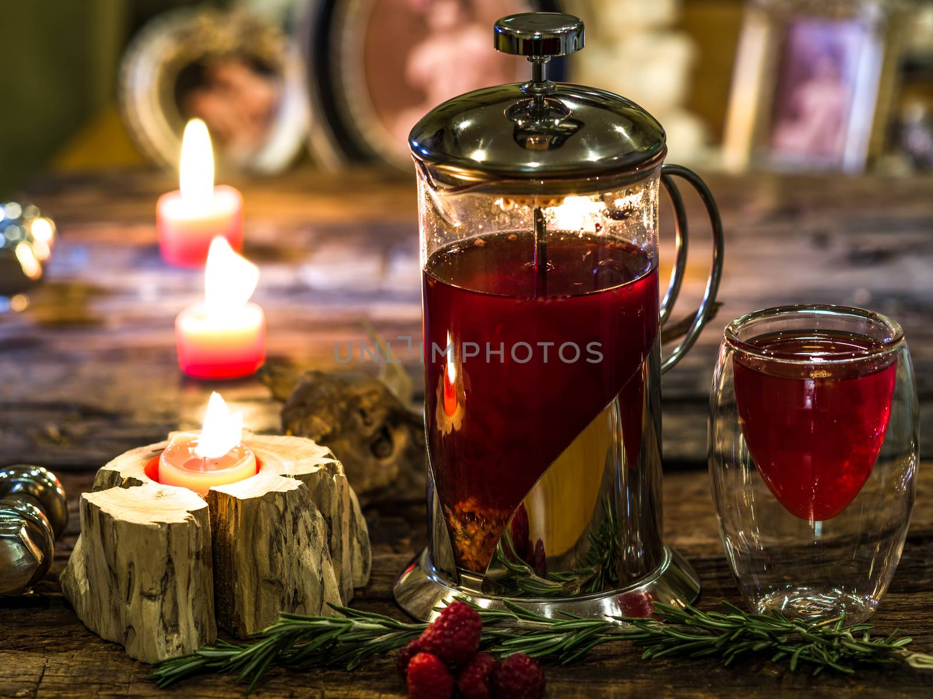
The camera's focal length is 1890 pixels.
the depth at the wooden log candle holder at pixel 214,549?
about 632 mm

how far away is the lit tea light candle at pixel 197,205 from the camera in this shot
about 1017 mm

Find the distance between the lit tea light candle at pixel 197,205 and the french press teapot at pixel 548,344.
about 445 mm

